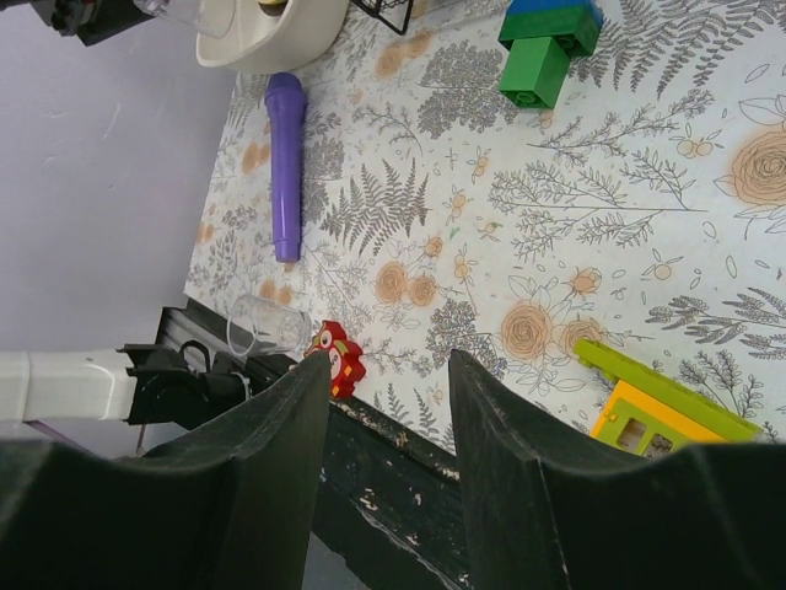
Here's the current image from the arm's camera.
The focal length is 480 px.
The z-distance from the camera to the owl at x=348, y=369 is 17.5 inches.
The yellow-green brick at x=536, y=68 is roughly 1.7 inches across.
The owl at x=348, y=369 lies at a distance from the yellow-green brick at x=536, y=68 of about 11.4 inches.
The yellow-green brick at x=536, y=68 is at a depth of 13.1 inches.
